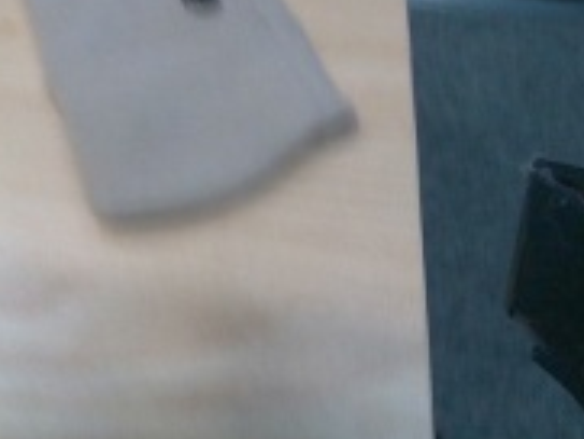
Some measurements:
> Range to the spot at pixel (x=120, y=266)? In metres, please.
I'd estimate 0.18 metres.
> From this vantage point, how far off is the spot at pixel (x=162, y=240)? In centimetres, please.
19 centimetres, roughly.
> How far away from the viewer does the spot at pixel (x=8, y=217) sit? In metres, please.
The depth is 0.19 metres.
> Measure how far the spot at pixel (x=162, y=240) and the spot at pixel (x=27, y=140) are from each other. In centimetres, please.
They're about 6 centimetres apart.
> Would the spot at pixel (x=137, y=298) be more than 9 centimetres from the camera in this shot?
Yep
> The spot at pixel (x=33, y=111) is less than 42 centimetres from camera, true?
Yep
